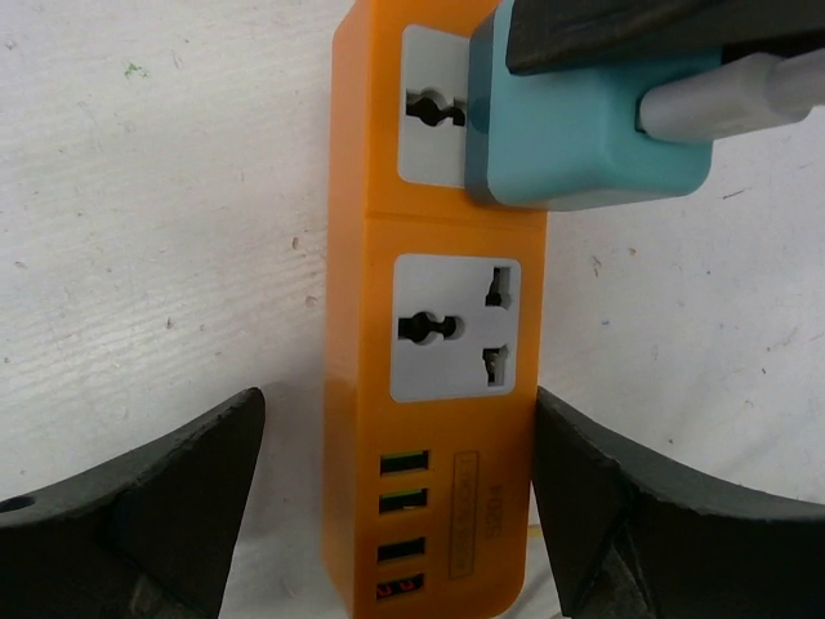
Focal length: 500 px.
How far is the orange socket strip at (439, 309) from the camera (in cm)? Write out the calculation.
Actual size ≈ 5.5 cm
Edge pixels: (328, 307), (541, 311)
Size in pixels = √((541 − 328)² + (311 − 307)²) = 213 px
Distance = focal length × actual size ÷ size in pixels = 500 × 5.5 ÷ 213 = 12.9 cm
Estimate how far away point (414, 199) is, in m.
0.111
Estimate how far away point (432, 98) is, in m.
0.110
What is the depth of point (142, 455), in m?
0.095
